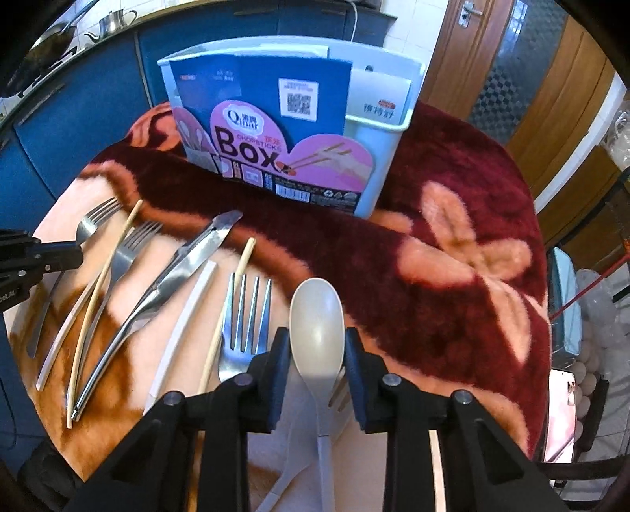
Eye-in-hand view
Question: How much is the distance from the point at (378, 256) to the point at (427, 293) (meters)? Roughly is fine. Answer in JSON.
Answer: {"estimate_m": 0.04}

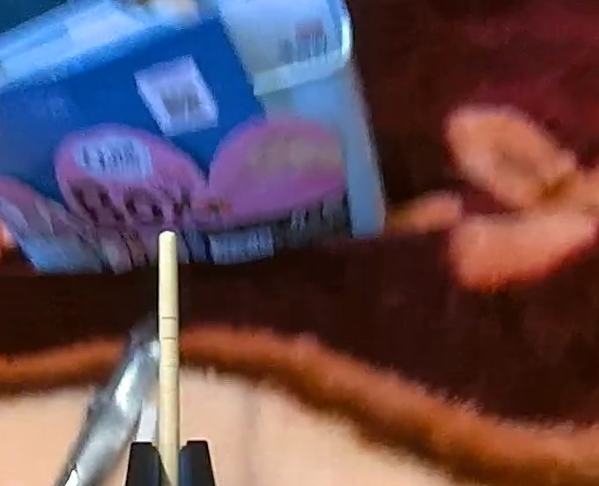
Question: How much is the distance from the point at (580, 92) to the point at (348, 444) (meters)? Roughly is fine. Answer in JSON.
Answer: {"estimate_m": 0.23}

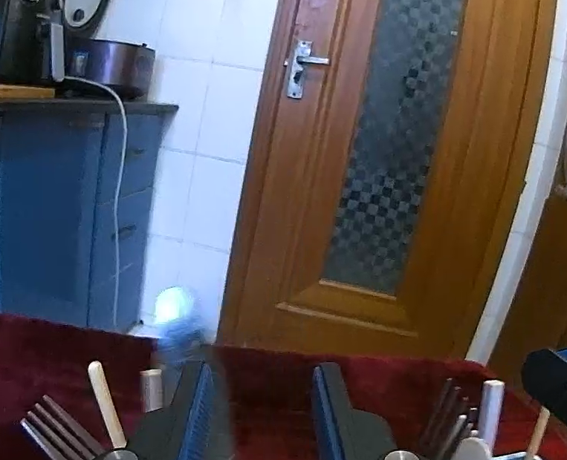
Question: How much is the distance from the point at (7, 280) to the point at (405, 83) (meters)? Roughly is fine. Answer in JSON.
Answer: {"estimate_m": 1.17}

